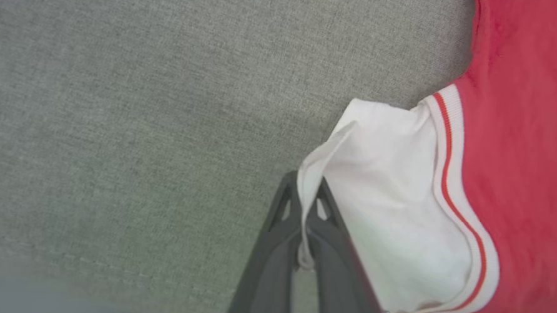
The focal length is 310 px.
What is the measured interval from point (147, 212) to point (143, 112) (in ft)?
0.148

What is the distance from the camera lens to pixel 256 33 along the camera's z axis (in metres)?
0.147

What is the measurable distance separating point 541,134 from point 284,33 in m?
0.154

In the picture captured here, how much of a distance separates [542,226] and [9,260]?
10.25 inches

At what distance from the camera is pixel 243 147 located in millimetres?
148

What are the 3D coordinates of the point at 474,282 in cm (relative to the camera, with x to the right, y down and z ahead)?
(9.3, 6.1, 14.2)

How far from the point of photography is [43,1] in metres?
0.139

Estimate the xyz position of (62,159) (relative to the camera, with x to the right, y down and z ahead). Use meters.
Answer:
(-0.094, 0.001, 0.141)

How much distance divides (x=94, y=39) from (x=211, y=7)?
0.054 m

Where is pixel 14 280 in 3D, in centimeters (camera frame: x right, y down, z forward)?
(-11.2, 5.3, 14.2)

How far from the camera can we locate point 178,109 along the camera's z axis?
0.474 feet

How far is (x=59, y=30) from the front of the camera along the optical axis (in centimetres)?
13.9

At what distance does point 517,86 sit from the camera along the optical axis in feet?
0.502

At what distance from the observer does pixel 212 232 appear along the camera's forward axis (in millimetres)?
148

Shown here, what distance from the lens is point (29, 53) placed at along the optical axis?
13.8cm

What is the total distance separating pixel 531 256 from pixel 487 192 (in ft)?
0.147

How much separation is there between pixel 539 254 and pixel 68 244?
0.764 ft

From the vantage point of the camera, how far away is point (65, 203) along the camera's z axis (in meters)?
0.142
